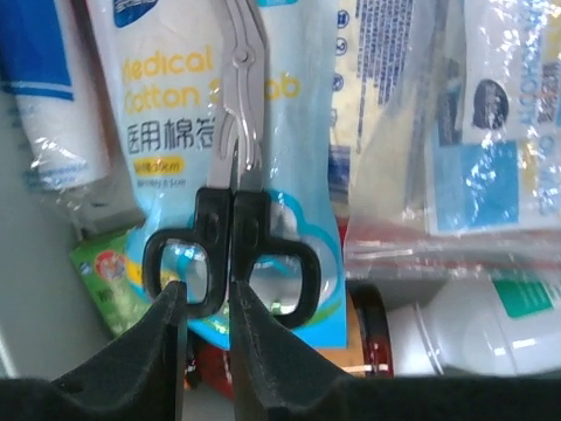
[INFO] the white bottle at pixel column 504, row 328 side-to-side offset (m): right: 0.103
[INFO] end effector tip to the dark pill logo at pixel column 490, row 95 distance (m): 0.097
[INFO] the white bottle at pixel column 504, row 328 observed depth (m): 0.175
